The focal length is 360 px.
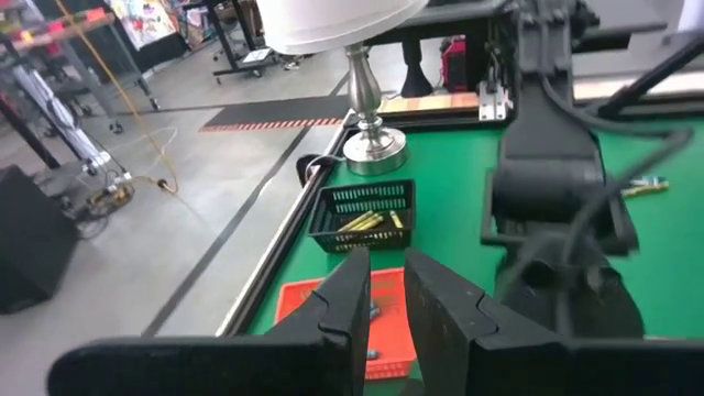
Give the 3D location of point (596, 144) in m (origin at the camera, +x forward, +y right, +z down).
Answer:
(0.236, 0.162, -0.038)

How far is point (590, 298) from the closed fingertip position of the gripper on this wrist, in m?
0.104

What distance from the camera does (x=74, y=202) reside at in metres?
2.666

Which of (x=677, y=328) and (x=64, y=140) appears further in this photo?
(x=64, y=140)

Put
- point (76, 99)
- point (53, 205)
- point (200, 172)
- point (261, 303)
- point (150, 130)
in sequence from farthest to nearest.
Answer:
point (76, 99), point (150, 130), point (200, 172), point (53, 205), point (261, 303)

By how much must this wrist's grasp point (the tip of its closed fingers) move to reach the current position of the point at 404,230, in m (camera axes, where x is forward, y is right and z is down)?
(0.368, 0.056, 0.020)

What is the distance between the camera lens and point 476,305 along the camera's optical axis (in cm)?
6.9

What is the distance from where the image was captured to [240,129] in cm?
309.1

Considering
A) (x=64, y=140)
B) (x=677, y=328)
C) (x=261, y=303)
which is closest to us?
(x=677, y=328)

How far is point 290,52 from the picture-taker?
1.660ft

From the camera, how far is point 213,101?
3772 millimetres

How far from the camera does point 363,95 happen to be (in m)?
0.625

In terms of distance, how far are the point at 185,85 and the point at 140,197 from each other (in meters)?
2.419

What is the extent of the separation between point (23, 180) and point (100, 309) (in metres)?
0.947

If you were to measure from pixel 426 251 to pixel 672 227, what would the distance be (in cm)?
30.8

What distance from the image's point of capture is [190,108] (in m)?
3.779

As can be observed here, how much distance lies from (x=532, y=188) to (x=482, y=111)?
556 millimetres

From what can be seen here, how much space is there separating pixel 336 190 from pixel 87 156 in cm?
335.1

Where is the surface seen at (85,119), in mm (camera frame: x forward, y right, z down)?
(4210, -3224, -978)

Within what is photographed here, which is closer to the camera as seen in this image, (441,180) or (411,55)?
(441,180)

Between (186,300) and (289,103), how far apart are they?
210.8 centimetres

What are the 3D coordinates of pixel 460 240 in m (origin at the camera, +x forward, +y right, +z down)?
(0.506, 0.149, 0.056)

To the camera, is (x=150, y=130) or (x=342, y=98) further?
(x=150, y=130)

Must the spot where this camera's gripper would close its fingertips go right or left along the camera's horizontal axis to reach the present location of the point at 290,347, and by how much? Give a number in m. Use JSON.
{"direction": "left", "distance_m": 0.016}

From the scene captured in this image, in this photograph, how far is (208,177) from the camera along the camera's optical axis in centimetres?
256.9

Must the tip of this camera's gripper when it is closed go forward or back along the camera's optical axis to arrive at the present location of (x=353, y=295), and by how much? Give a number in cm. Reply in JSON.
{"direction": "back", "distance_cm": 3.6}

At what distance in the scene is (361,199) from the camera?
581 mm
